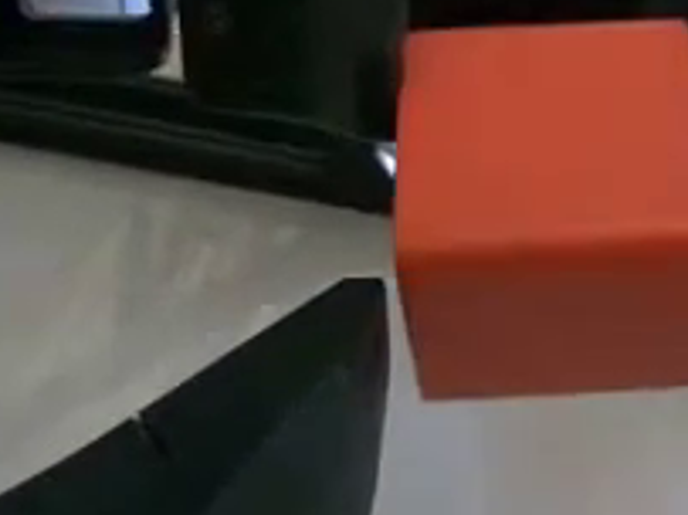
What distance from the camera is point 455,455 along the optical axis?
0.419 metres

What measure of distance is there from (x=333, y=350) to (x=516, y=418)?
1.185ft

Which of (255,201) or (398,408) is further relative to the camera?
(255,201)

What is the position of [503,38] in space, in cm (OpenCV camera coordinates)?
(1.6, -2.2, 11.0)

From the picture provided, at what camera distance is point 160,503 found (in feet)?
0.224

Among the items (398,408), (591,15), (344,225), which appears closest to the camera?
(591,15)

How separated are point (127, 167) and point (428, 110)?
1.560ft

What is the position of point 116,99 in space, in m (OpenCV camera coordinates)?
(-0.113, -0.082, 0.590)

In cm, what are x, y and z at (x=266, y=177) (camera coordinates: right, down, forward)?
(-3.6, -4.0, 56.0)

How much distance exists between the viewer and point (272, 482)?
3.04 inches

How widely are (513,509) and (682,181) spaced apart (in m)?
0.318

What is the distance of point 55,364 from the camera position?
43.9 centimetres

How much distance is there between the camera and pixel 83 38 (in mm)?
200

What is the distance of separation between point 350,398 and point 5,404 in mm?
345

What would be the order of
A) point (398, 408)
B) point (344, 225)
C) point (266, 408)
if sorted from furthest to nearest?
point (344, 225), point (398, 408), point (266, 408)

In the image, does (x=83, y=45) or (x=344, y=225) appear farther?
(x=344, y=225)

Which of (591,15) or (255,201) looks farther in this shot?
(255,201)

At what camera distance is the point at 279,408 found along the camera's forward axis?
0.263ft

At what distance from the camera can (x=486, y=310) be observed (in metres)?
0.103

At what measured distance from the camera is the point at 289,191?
1.840 feet

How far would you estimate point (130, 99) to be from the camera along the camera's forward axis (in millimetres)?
591

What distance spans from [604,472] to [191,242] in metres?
0.213
